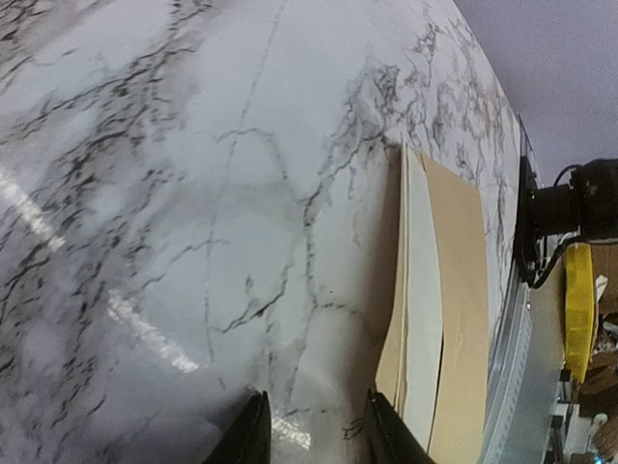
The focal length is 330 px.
Judging by eye, point x=71, y=298 is 2.6 inches from the camera.
Point x=115, y=57 is at a depth of 3.1 inches.
The estimated depth of point x=486, y=271 from the camera is 8.5 inches.
The camera is separated from point x=518, y=340 by 11.3 inches.
The range from the camera to point x=278, y=55 is 4.8 inches.
The image puts point x=470, y=105 at a depth of 10.6 inches.
